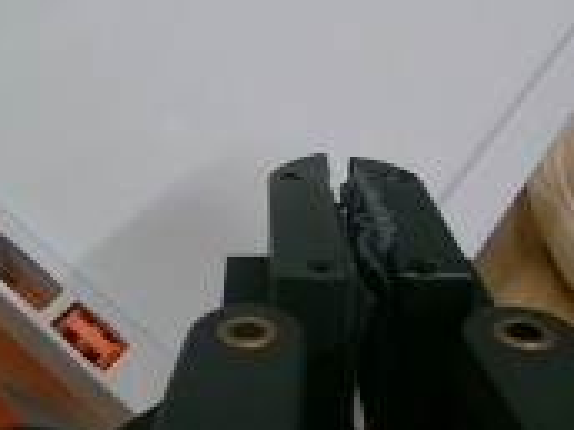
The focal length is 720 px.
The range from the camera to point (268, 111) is 13 cm.
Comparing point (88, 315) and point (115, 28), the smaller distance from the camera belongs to point (88, 315).
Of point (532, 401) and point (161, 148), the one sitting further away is point (161, 148).
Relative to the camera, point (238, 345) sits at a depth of 7 cm.
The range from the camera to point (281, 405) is 6 cm.
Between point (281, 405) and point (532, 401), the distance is 2 cm.
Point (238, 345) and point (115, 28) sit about 8 cm from each other.
